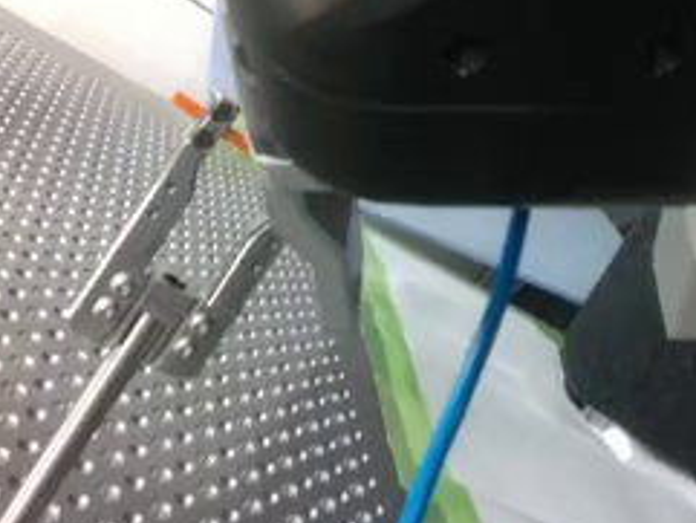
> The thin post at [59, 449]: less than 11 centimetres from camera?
No.
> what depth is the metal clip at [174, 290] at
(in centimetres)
~20.6 centimetres.
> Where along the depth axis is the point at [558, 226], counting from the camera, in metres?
~1.177 metres.
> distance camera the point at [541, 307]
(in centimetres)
~99.5 centimetres.
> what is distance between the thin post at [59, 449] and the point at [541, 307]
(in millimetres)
~828 millimetres.
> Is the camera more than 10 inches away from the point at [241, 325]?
Yes.
